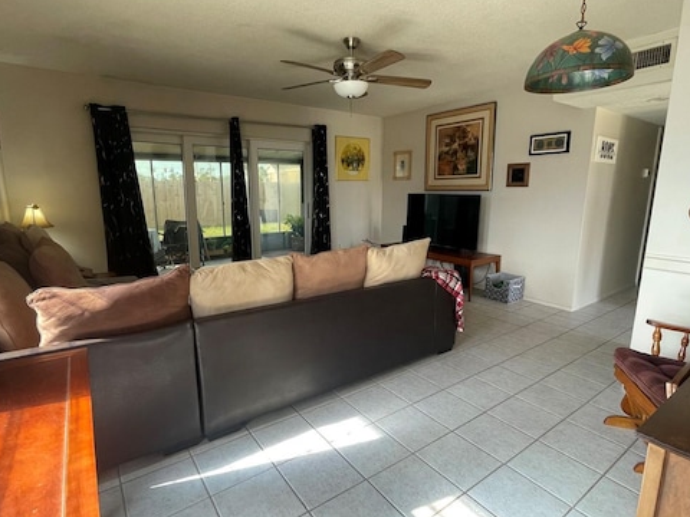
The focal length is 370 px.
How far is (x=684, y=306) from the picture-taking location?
7.23 ft

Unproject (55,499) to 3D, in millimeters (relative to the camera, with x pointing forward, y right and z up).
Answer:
(740, -582, -483)

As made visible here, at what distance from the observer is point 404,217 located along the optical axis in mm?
5639

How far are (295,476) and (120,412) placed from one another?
2.70ft

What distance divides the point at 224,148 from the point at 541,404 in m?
4.20

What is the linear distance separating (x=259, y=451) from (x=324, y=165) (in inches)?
161

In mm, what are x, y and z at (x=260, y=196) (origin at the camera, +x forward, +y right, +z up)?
(4998, -1139, 850)

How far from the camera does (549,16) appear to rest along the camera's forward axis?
241 centimetres

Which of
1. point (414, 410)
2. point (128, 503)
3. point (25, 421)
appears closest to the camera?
point (25, 421)

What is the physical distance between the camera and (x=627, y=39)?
2.83 m

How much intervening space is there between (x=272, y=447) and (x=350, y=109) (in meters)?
4.66

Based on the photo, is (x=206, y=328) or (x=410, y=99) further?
(x=410, y=99)

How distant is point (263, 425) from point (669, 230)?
2.59 metres

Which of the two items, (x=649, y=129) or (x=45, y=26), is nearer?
(x=45, y=26)

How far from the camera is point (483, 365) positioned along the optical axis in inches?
108

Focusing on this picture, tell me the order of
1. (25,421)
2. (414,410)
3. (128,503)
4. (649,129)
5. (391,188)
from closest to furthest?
(25,421), (128,503), (414,410), (649,129), (391,188)

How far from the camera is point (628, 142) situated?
159 inches

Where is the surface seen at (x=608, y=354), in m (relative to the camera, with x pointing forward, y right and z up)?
(2.94, 2.05, -0.74)

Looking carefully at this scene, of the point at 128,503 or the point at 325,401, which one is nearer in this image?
the point at 128,503

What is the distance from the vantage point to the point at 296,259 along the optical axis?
6.93ft

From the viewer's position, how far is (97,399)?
1.55m

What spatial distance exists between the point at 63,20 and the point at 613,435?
4179mm

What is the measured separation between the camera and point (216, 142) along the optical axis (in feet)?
14.8
